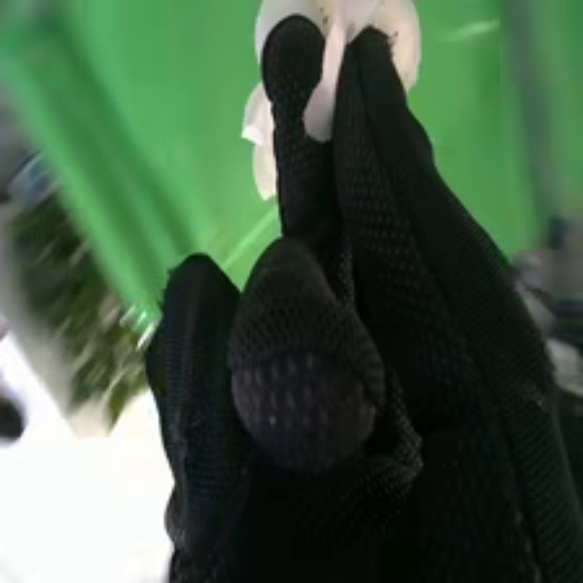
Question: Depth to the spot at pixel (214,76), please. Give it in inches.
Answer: Roughly 42.7 in from the viewpoint.

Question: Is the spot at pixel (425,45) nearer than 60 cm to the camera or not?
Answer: no

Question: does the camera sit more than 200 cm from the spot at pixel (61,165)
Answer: no

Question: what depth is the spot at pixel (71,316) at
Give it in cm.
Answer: It's about 235.8 cm away.

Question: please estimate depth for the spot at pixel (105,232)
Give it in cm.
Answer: Somewhere near 111.5 cm.

